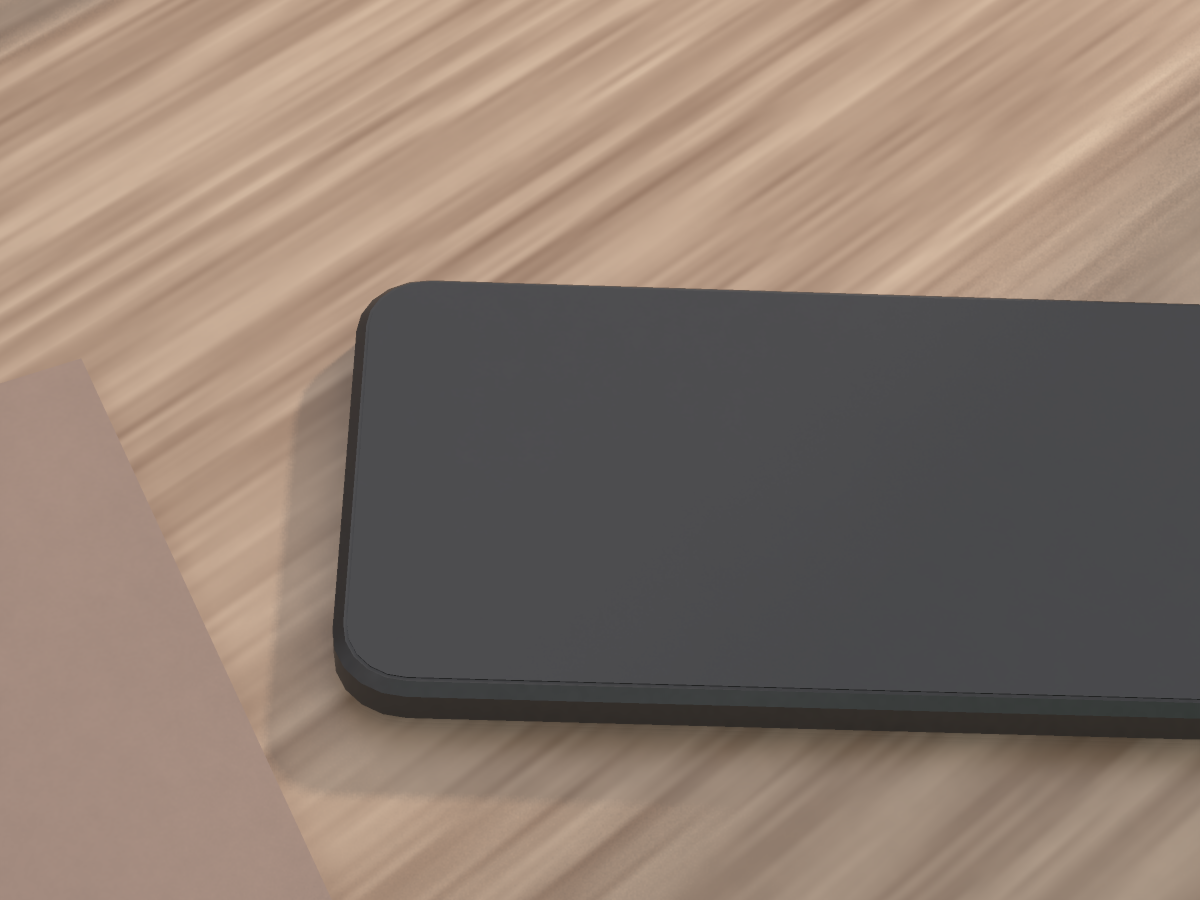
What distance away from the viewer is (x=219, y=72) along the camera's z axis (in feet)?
1.53

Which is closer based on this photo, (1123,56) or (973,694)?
(973,694)

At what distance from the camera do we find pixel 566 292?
0.43 meters

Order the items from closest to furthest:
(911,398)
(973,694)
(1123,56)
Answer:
1. (973,694)
2. (911,398)
3. (1123,56)

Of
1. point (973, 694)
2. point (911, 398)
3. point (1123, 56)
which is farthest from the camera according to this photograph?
point (1123, 56)

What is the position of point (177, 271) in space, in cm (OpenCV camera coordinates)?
(-6.4, -2.7, 44.0)

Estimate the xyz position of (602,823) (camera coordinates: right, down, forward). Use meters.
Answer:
(0.000, 0.049, 0.382)

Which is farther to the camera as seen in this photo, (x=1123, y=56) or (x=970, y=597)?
(x=1123, y=56)

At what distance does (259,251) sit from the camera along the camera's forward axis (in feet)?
1.46

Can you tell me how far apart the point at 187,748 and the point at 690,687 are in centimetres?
6.7

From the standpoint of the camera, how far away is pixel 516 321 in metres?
0.42

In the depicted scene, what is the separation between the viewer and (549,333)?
424mm

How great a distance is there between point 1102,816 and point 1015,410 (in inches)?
2.51

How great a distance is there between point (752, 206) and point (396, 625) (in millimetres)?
102

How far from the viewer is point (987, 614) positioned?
395 mm

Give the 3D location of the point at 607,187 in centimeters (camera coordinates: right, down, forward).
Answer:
(0.1, -4.1, 45.5)

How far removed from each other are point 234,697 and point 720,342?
9.0 cm

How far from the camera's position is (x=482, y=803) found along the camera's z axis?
383 mm

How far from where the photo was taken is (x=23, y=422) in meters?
0.42

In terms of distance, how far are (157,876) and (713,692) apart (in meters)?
0.08

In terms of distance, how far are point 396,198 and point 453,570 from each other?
7.9 cm

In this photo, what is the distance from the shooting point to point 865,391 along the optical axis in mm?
419
